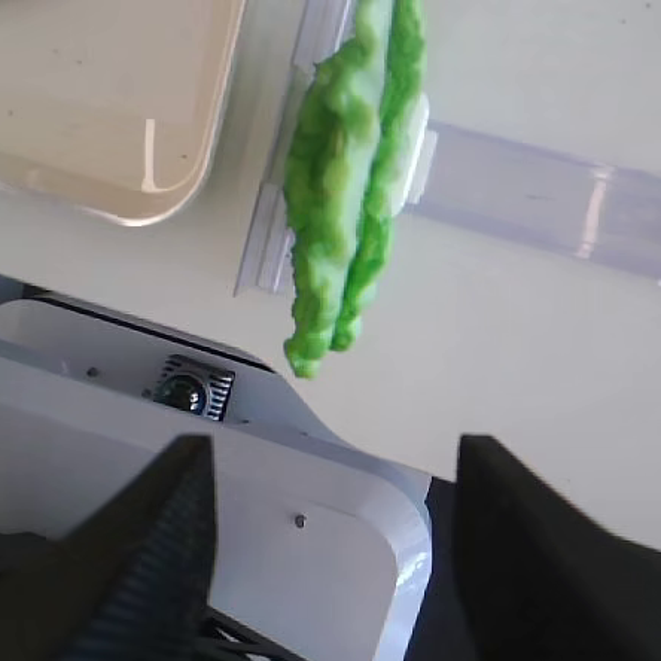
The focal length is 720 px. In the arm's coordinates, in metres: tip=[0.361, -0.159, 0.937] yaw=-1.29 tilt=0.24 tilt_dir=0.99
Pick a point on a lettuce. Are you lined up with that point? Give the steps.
Lettuce: at (347, 177)
Where the gripper would land: (397, 317)
Error right in the picture ≈ -0.003 m
Error up in the picture ≈ 0.051 m
Picture right, in the arm's axes = (cos(yaw), sin(yaw)) = (cos(-1.29), sin(-1.29)) = (0.277, -0.961)
Picture up, in the arm's axes = (-sin(yaw), cos(yaw)) = (0.961, 0.277)
Move = error right × picture right + error up × picture up = -0.003 × (0.277, -0.961) + 0.051 × (0.961, 0.277) = (0.048, 0.017) m
Target = tip + move = (0.361, -0.159) + (0.048, 0.017) = (0.409, -0.142) m
Distance to move = √(0.048² + 0.017²) = 0.051 m
Lined up (within 0.02 m)? 0.051 ≥ 0.02, so no
